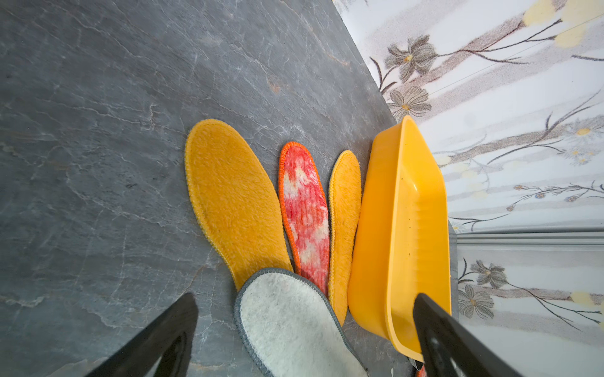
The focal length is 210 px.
### First claim: the felt insole seen at (231, 189) is nearer the camera than the fuzzy orange-yellow insole seen at (344, 182). Second claim: the fuzzy orange-yellow insole seen at (344, 182) is nearer the camera than the felt insole seen at (231, 189). Which is false, the first claim or the second claim?
The second claim

### Which fits the blank to make this false, farther from or closer to: 'the fuzzy orange-yellow insole seen at (344, 182) is ___ the camera than the felt insole seen at (231, 189)'?
Closer to

### In the camera's view, would moving the gripper a little to the right bring it sideways nearer to the fuzzy orange-yellow insole seen at (344, 182)?
Yes

